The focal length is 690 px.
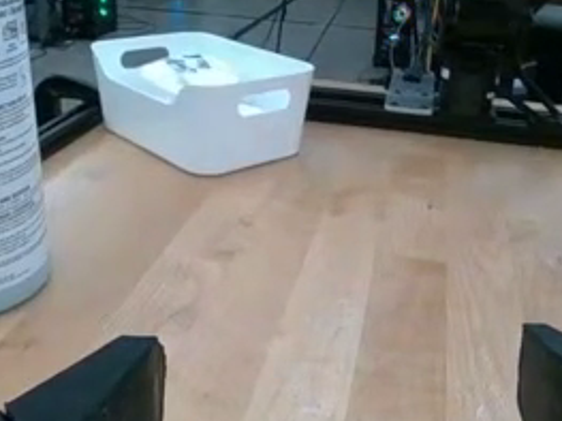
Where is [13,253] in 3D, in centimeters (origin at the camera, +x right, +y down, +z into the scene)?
(-14.8, 2.4, 38.2)

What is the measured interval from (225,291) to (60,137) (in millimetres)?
295

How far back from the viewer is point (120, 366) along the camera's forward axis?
0.087 meters

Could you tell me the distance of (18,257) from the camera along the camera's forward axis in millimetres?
385

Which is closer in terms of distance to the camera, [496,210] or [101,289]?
[101,289]

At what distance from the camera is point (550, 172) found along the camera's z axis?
0.641 m

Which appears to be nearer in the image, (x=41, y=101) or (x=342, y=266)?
(x=342, y=266)

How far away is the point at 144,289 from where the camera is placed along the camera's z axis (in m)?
0.421

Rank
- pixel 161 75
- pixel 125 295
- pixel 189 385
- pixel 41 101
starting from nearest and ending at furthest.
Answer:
1. pixel 189 385
2. pixel 125 295
3. pixel 161 75
4. pixel 41 101

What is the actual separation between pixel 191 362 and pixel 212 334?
27mm

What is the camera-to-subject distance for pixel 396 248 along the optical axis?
1.603 feet

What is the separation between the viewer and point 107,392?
0.079 metres

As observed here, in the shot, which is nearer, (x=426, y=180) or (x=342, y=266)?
(x=342, y=266)

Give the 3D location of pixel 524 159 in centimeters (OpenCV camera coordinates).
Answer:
(23.4, -4.9, 66.8)

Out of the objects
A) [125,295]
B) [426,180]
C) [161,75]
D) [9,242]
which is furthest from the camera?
[161,75]

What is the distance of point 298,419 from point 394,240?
8.11 inches

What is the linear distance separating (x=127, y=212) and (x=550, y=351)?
1.480 ft

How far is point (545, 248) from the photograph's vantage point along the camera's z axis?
0.500 meters

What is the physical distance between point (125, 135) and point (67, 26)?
14.449ft

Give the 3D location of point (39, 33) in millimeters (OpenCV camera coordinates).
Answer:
(-1603, -1175, 4599)

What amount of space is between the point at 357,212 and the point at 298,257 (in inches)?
3.54

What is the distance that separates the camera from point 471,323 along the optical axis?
1.333ft

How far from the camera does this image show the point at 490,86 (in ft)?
2.355
